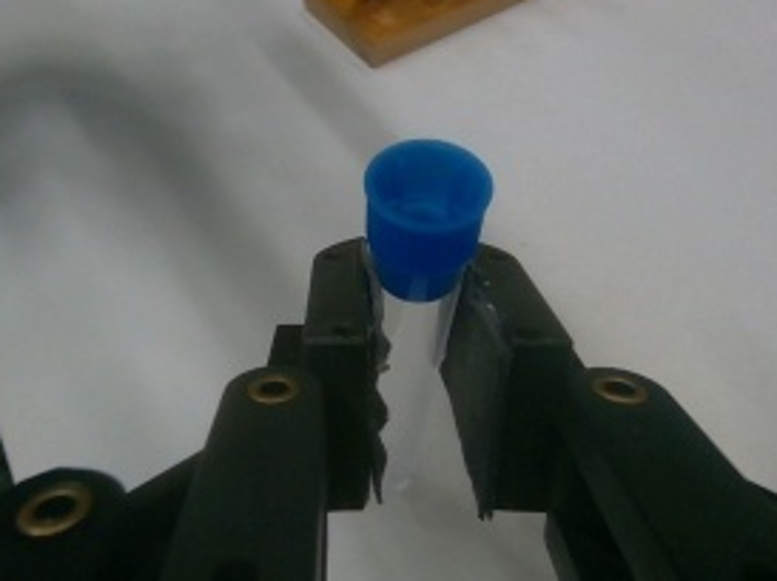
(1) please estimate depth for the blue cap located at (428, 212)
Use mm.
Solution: Roughly 71mm from the viewpoint.
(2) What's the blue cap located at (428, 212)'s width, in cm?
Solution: It measures about 1.3cm.
